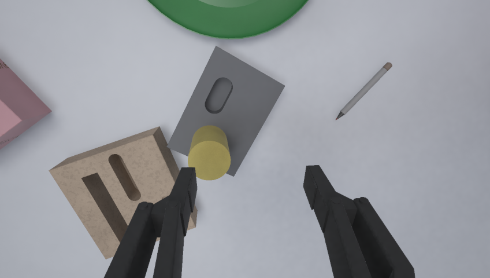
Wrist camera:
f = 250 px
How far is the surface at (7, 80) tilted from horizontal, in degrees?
90
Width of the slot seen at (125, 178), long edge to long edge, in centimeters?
1.4
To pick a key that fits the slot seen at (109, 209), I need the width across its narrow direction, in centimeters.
1.8
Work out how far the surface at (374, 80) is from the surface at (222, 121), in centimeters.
18.8
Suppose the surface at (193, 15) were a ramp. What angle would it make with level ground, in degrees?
19
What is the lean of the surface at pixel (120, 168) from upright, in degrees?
0
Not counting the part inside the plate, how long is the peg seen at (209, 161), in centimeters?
5.4
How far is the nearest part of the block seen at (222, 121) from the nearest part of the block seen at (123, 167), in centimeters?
0.6
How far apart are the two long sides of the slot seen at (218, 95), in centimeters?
2.0
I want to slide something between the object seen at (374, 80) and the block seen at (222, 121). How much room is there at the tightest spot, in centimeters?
8.5
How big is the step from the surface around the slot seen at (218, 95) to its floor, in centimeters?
1.7
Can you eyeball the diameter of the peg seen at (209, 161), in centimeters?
3.8
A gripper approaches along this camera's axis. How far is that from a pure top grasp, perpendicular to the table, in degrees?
19
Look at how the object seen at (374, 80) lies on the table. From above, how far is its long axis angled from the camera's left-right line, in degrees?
48
